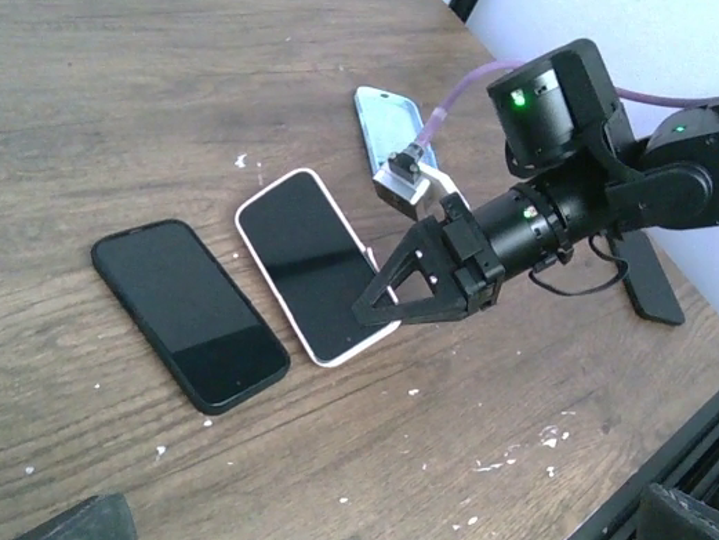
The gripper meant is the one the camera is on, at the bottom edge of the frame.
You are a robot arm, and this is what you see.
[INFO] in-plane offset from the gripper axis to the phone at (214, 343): 114 mm left, 93 mm down
